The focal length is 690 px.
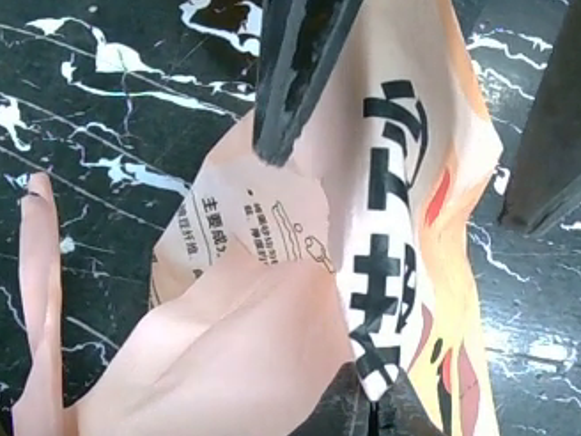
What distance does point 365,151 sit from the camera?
0.12 meters

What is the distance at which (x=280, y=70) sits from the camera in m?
0.11

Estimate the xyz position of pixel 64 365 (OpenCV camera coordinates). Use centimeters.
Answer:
(-8.7, 5.8, 27.7)

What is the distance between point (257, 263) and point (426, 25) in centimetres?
7.8

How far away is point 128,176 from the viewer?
29.5 centimetres

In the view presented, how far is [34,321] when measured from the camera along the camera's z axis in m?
0.27

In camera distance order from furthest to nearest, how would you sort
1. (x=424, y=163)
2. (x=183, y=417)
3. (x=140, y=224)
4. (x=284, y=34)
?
1. (x=140, y=224)
2. (x=183, y=417)
3. (x=424, y=163)
4. (x=284, y=34)

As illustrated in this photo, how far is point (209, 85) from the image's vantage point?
307mm

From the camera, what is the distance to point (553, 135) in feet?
0.43

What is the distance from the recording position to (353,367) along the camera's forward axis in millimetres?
136

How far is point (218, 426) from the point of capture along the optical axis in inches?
6.23

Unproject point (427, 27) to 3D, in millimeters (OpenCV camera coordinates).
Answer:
(29, -40, 149)

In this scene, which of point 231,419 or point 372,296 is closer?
point 372,296

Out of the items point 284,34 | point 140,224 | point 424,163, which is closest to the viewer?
point 284,34

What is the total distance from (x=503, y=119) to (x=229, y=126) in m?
0.12

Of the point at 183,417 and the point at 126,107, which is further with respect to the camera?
the point at 126,107

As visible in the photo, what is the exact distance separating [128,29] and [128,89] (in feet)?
0.09

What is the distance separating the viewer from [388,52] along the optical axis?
0.13 metres

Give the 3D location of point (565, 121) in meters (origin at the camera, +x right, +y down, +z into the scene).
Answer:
(0.052, -0.018, 0.128)

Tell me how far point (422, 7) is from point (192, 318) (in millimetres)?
99

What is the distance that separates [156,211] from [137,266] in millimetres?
24

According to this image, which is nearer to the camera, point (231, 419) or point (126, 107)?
point (231, 419)

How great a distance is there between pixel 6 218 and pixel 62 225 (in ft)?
0.07
